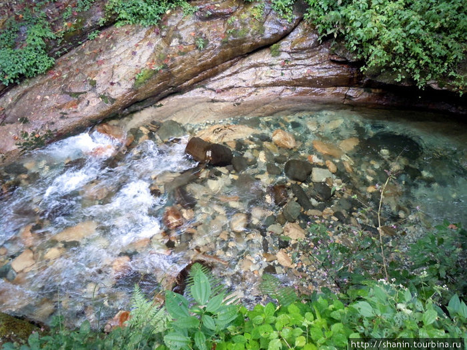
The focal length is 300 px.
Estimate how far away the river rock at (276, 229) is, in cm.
530.1
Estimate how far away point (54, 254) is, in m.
5.039
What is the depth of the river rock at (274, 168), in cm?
630.5
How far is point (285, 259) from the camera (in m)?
4.852
